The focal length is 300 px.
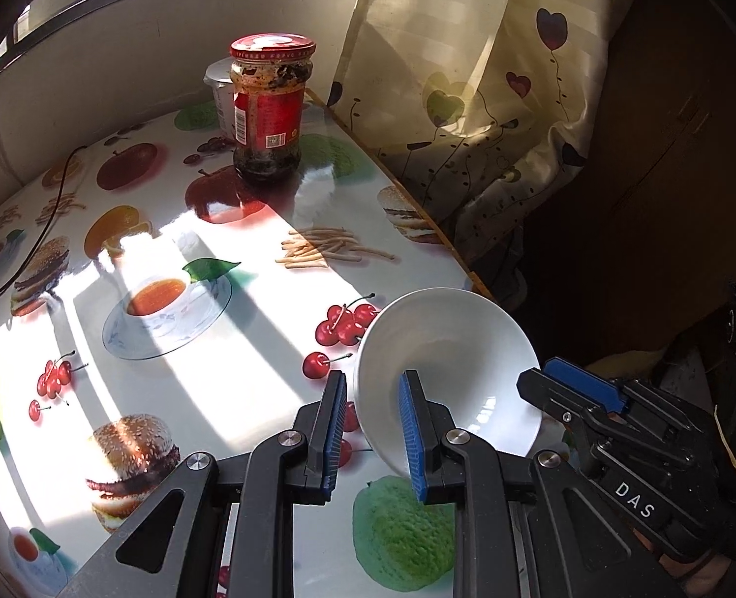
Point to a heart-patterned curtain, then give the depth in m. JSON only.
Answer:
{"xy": [470, 82], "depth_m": 0.277}

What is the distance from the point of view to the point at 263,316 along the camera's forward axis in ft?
0.652

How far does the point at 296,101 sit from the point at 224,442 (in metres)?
0.250

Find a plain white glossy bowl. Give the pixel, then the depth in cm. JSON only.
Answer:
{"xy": [446, 362], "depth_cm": 16.2}

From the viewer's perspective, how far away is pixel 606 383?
0.427 feet

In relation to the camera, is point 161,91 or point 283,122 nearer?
point 283,122

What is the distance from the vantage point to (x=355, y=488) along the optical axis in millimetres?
158

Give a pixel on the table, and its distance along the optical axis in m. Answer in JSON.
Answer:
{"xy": [254, 248], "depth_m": 0.223}

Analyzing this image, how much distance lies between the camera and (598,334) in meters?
0.722

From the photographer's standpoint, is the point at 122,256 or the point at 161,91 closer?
the point at 122,256

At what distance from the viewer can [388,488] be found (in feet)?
0.531

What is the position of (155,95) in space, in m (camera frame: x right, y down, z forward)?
(-0.295, -0.285, 0.267)

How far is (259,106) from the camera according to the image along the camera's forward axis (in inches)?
7.25

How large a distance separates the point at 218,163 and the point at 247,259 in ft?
0.444

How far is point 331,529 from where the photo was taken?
142mm

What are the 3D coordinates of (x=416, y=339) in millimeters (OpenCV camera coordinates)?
(26, 21, 157)

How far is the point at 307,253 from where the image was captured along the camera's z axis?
23.1 centimetres

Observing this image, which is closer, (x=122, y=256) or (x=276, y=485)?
(x=276, y=485)

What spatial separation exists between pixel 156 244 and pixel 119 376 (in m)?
0.112

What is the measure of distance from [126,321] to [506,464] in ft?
0.784

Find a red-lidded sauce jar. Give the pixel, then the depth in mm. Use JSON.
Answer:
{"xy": [268, 106], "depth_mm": 186}
